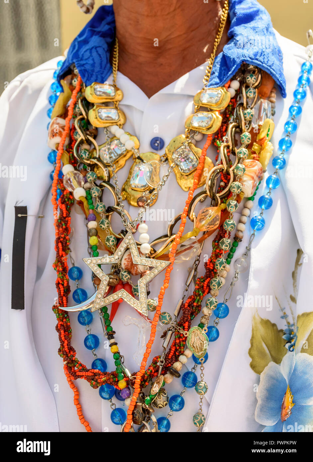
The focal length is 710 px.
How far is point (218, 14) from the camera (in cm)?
72.2
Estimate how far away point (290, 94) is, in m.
0.702
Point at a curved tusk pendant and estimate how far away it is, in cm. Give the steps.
Pixel: (80, 305)
Edge pixels: (60, 309), (94, 300)
Apparent size = √((94 - 60)² + (309 - 300)²) = 35 px
Physical size ≈ 3.3 cm
Depth = focal length × physical size / apparent size = 710 × 3.3 / 35 = 66.9 cm
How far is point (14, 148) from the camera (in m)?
0.758
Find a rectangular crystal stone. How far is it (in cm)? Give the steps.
Pixel: (185, 159)
Edge pixels: (178, 147), (191, 171)
Apparent size = √((191 - 178)² + (171 - 147)²) = 27 px
Physical size ≈ 2.6 cm
Depth = focal length × physical size / apparent size = 710 × 2.6 / 27 = 68.4 cm
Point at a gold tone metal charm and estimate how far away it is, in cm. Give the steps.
Pixel: (186, 162)
Edge pixels: (174, 137), (199, 187)
Apparent size = √((199 - 174)² + (187 - 137)²) = 56 px
Physical size ≈ 5.3 cm
Depth = focal length × physical size / apparent size = 710 × 5.3 / 56 = 67.2 cm
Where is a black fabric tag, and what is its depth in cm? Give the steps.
Pixel: (18, 259)
Edge pixels: (16, 308), (20, 207)
Apparent size = √((20 - 16)² + (308 - 207)²) = 101 px
Physical size ≈ 9.9 cm
Depth = focal length × physical size / apparent size = 710 × 9.9 / 101 = 69.6 cm
